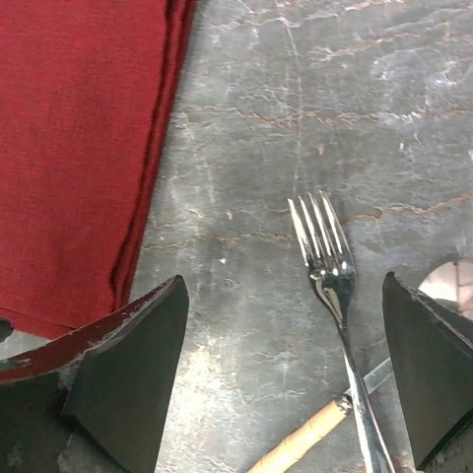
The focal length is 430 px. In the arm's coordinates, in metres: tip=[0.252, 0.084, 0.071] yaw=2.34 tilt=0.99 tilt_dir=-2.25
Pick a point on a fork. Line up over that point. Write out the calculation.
Fork: pixel (323, 245)
Where the gripper would land: (309, 283)
Offset right in the picture ≈ 0.007 m
Offset up in the picture ≈ 0.018 m
Picture right, in the arm's axes = (cos(yaw), sin(yaw)) = (cos(2.34), sin(2.34)) = (-0.696, 0.718)
Picture up, in the arm's axes = (-sin(yaw), cos(yaw)) = (-0.718, -0.696)
Move = offset right × picture right + offset up × picture up = 0.007 × (-0.696, 0.718) + 0.018 × (-0.718, -0.696) = (-0.018, -0.008) m
New position = tip + move = (0.252, 0.084) + (-0.018, -0.008) = (0.234, 0.076) m
Length of the move = √((-0.018)² + (-0.008)²) = 0.01970 m
Lined up to begin with (within 0.02 m)? 0.01970 < 0.02, so yes
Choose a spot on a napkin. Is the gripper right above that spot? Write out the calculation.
Napkin: pixel (25, 88)
Where the gripper would land: (309, 283)
Offset right in the picture ≈ -0.167 m
Offset up in the picture ≈ 0.113 m
Picture right, in the arm's axes = (cos(yaw), sin(yaw)) = (cos(2.34), sin(2.34)) = (-0.696, 0.718)
Picture up, in the arm's axes = (-sin(yaw), cos(yaw)) = (-0.718, -0.696)
Move = offset right × picture right + offset up × picture up = -0.167 × (-0.696, 0.718) + 0.113 × (-0.718, -0.696) = (0.035, -0.199) m
New position = tip + move = (0.252, 0.084) + (0.035, -0.199) = (0.287, -0.115) m
Length of the move = √(0.035² + (-0.199)²) = 0.202 m
Lined up (within 0.02 m)? 0.202 ≥ 0.02, so no
